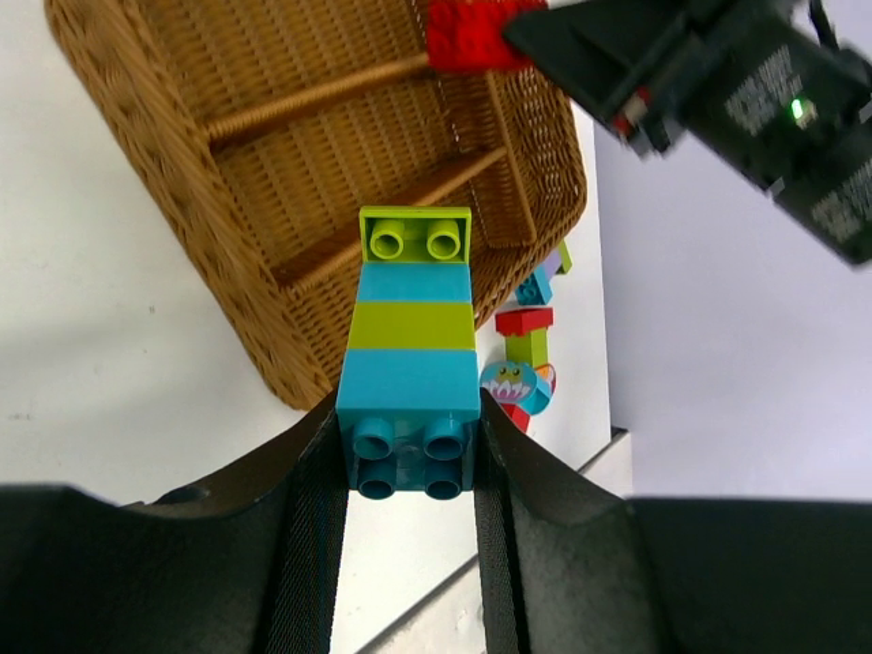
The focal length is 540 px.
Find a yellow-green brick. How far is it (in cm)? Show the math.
Location: (383, 326)
Opposite edges: (352, 326), (473, 326)
Size in pixels = 473 - 352 = 121 px
Physical size: about 3.0 cm
Distance from the camera = focal length * physical size / size in pixels = 540 * 3.0 / 121 = 13.4 cm
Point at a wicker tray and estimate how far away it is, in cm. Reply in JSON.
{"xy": [265, 116], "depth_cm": 26.8}
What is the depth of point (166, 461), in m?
0.29
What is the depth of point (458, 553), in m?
0.50
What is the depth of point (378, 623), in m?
0.42
